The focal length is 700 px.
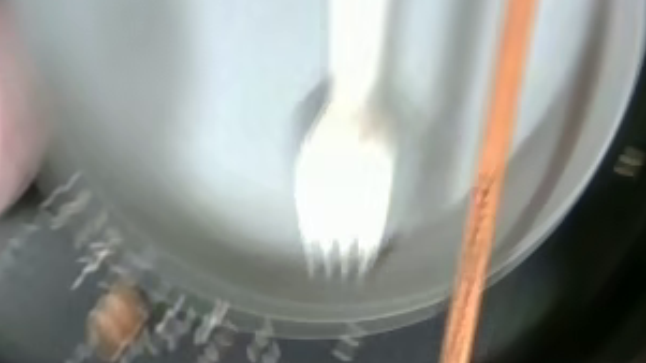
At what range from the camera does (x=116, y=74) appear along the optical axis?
0.765 ft

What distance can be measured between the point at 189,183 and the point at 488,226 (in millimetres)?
100

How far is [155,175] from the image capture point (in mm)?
239

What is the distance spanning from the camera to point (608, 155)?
0.201 metres

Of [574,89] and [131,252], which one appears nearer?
[574,89]

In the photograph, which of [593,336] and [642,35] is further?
[593,336]

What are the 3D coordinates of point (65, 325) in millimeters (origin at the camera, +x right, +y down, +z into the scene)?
(-97, 55, 265)

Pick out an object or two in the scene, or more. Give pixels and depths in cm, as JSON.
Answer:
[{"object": "fork", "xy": [357, 106], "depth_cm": 21.1}]

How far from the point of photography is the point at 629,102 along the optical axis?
0.643 ft

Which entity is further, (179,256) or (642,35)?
(179,256)

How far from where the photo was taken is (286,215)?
23.0 cm

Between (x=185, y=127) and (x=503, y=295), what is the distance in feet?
0.382

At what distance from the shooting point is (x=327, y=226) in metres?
0.224

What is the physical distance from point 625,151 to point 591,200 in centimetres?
1.8

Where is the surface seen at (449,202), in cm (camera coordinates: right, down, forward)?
(4.0, 0.7, 21.5)

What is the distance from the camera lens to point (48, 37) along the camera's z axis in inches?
9.11

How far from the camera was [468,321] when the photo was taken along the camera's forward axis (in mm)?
198

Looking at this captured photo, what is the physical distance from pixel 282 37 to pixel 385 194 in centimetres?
5.8
